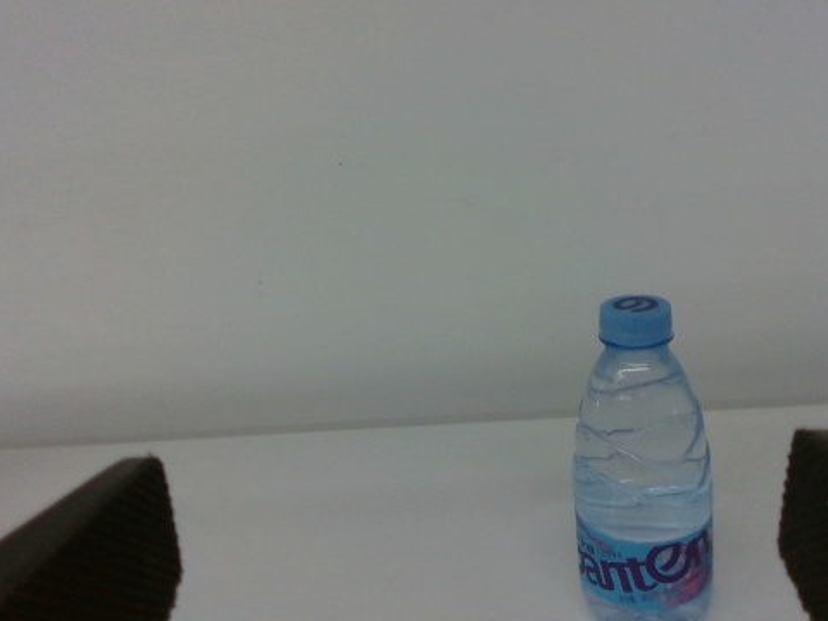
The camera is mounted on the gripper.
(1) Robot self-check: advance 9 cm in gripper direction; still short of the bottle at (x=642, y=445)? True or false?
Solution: true
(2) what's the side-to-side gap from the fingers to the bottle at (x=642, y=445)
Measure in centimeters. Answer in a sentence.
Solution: Taken left-right from the claw, the bottle at (x=642, y=445) is located 7.7 cm right.
